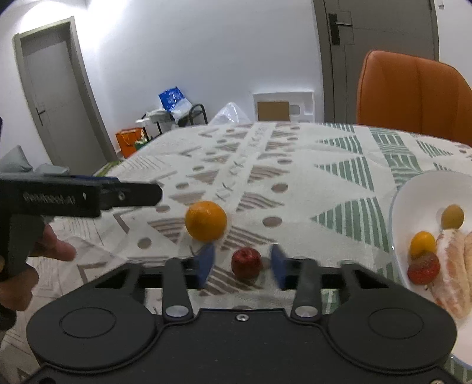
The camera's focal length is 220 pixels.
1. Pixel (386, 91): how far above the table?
0.023 meters.
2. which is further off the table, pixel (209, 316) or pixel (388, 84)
Pixel (209, 316).
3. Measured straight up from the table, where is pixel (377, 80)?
0.052 meters.
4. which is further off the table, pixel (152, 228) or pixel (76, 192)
Pixel (76, 192).
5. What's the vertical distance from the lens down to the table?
0.149 meters.
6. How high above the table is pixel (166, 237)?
0.000 meters.
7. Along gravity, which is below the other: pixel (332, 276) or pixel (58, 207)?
Pixel (332, 276).
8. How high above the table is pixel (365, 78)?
0.055 meters.
